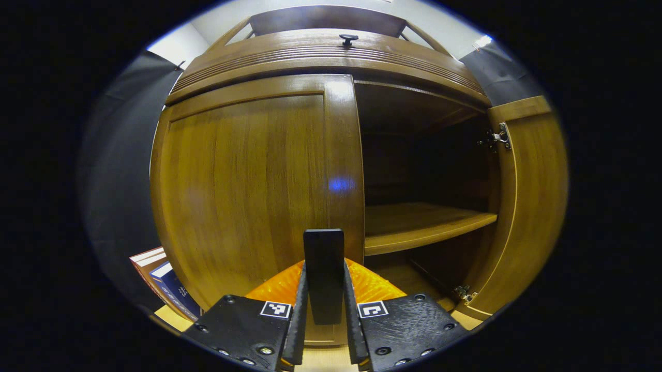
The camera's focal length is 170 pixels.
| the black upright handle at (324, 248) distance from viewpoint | 128 millimeters |
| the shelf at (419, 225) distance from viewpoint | 226 millimeters |
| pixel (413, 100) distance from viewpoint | 198 millimeters |
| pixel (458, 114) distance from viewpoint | 213 millimeters |
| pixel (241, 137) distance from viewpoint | 149 millimeters |
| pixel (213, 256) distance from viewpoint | 153 millimeters |
